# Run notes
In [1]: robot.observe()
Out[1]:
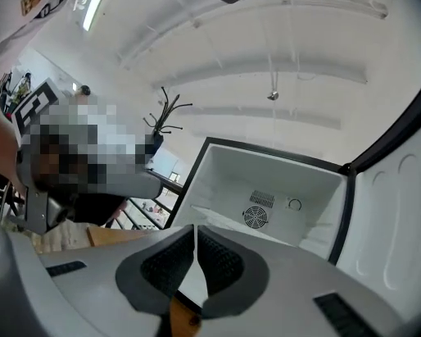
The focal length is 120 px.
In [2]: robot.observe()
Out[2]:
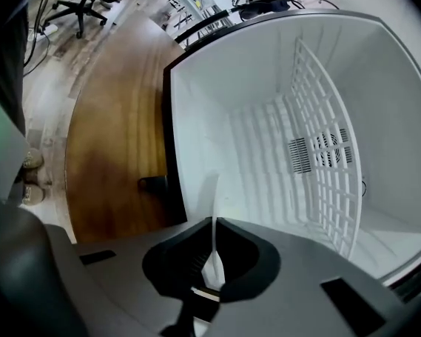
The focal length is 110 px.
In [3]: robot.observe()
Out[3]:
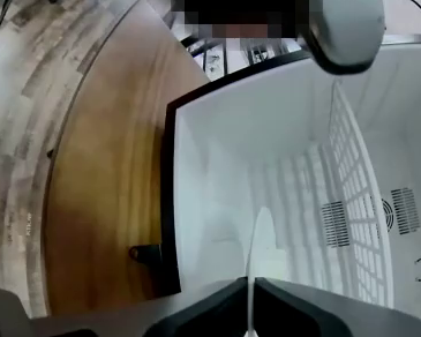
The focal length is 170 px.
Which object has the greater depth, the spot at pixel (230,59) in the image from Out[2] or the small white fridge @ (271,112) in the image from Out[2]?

The small white fridge @ (271,112) in the image from Out[2]

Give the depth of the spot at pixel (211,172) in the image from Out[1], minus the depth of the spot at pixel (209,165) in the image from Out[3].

16.3 cm

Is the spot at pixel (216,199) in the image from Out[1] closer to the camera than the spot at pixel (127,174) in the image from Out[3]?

No

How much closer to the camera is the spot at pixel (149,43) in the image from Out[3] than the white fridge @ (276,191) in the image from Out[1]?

17.2 cm

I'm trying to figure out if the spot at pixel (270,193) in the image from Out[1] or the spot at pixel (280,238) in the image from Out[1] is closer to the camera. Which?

The spot at pixel (280,238) in the image from Out[1]

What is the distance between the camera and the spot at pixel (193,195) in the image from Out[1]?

39.6 cm

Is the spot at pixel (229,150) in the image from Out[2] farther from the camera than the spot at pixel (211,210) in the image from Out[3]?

Yes

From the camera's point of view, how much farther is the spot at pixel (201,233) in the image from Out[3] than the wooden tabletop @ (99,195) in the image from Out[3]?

4.3 cm

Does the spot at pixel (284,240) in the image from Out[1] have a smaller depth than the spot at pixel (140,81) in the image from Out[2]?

No

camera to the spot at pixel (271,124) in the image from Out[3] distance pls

28.5 cm

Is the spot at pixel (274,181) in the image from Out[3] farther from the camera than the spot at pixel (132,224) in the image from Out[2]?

Yes

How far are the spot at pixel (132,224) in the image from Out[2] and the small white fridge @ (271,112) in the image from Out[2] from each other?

39.5 cm

